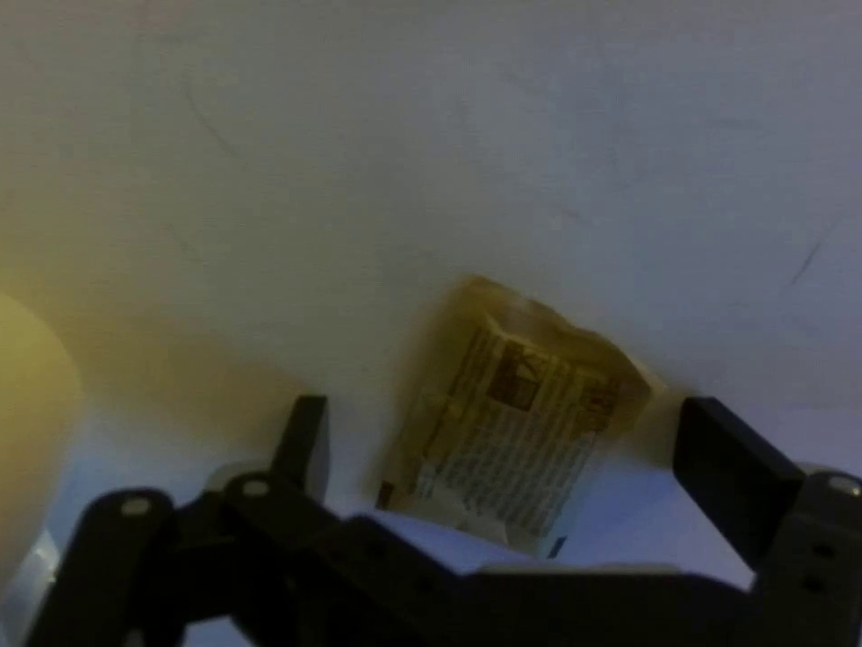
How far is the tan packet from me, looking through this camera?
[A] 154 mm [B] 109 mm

A

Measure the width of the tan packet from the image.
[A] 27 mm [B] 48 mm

B

